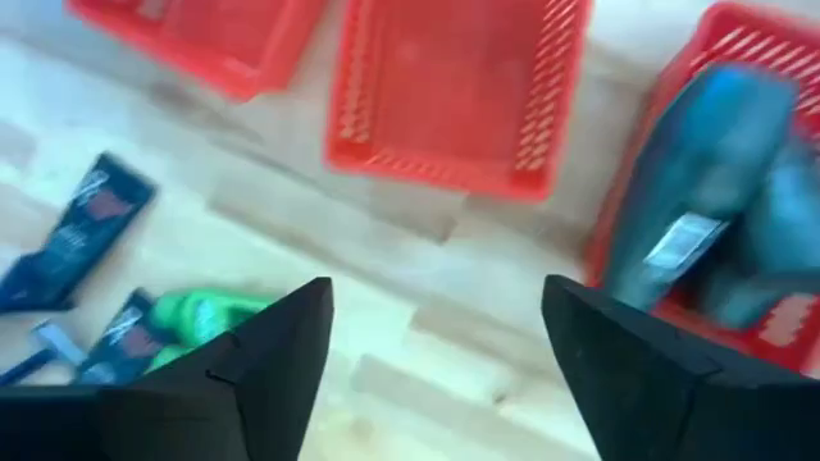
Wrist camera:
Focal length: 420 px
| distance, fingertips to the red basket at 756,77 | 142 mm |
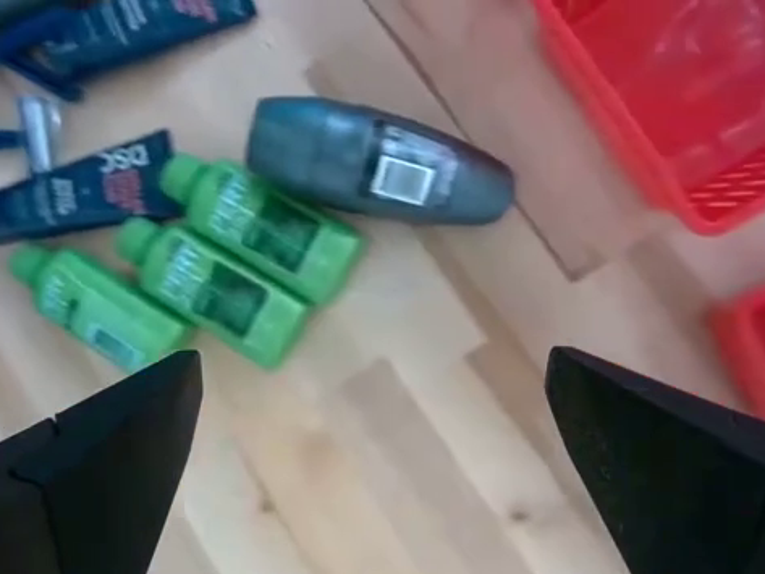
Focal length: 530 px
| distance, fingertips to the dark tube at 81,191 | 214 mm |
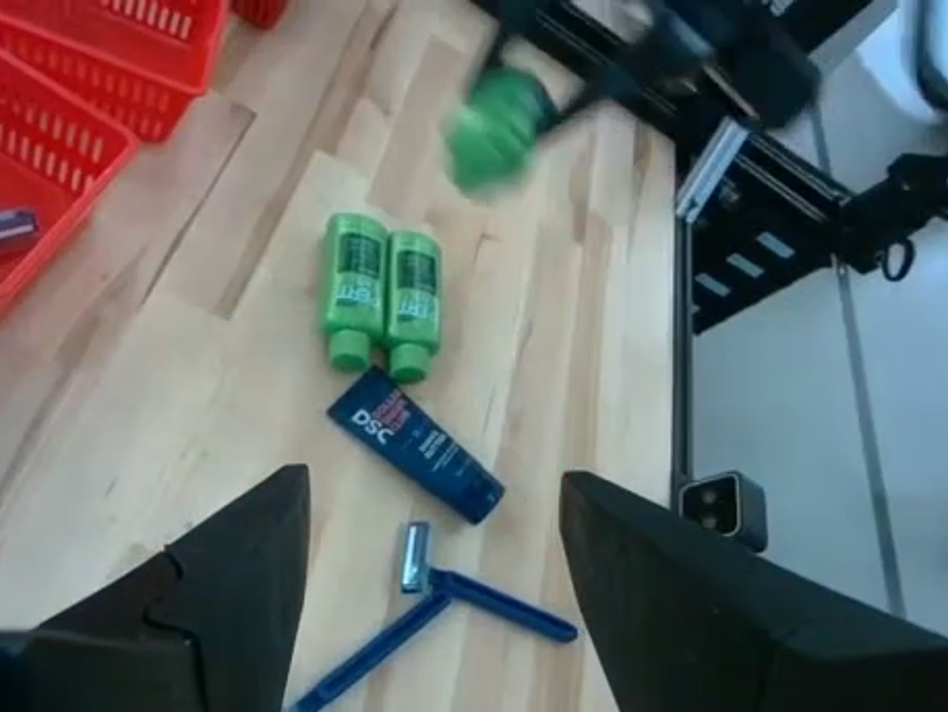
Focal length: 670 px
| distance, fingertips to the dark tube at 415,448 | 258 mm |
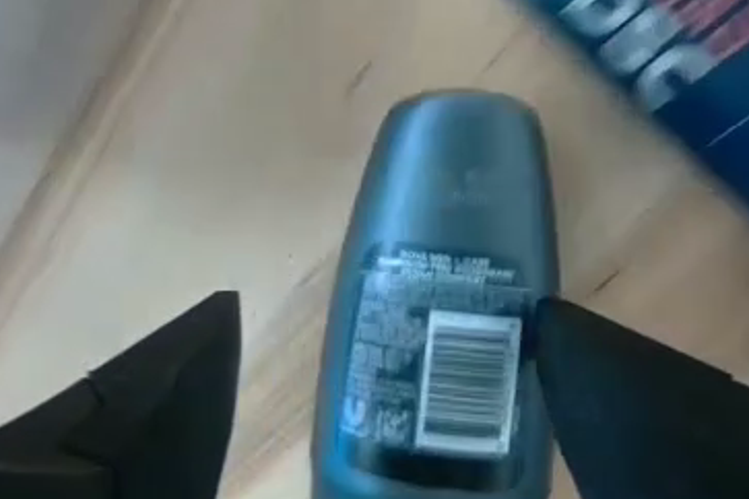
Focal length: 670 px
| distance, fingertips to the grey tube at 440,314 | 9 mm |
